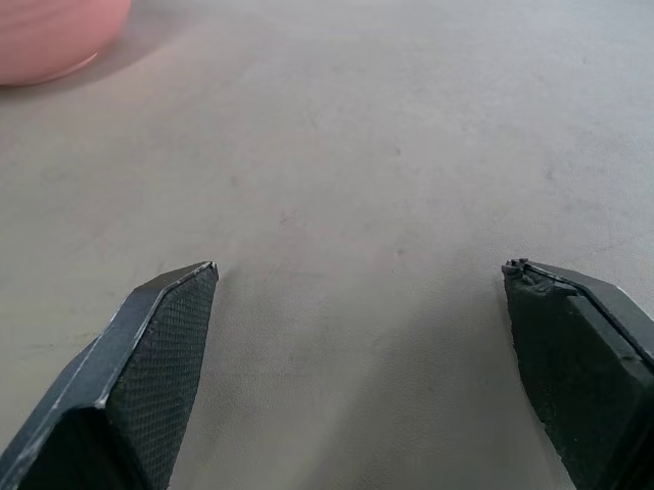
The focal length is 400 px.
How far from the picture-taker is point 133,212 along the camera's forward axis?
12.6cm

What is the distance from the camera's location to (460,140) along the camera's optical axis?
14.0cm

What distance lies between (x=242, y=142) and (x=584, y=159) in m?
0.12

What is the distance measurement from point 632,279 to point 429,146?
2.78 inches

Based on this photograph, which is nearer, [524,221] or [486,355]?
[486,355]

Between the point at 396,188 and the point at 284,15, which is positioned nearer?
the point at 396,188

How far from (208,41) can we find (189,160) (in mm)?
79

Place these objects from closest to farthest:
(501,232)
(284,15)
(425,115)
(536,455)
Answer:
(536,455), (501,232), (425,115), (284,15)

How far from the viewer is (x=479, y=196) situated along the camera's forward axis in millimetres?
125

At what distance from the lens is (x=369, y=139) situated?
141mm

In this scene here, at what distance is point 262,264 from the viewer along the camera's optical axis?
113 mm

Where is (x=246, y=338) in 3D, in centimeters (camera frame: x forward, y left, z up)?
(10.0, 1.9, -2.3)

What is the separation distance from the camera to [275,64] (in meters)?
0.17

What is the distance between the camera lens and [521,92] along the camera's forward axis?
154 mm

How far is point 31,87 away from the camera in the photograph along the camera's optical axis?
6.75 inches

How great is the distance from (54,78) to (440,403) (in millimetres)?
197

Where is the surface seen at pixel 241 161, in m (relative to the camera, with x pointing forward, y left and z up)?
(0.138, 0.027, 0.028)

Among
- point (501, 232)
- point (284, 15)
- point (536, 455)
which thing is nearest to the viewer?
point (536, 455)

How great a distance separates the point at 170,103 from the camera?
0.16m

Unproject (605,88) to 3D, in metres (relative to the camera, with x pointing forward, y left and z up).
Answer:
(0.153, -0.109, 0.060)

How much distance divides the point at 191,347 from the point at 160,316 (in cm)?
1.3

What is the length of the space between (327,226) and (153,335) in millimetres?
64

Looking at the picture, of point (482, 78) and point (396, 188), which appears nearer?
point (396, 188)
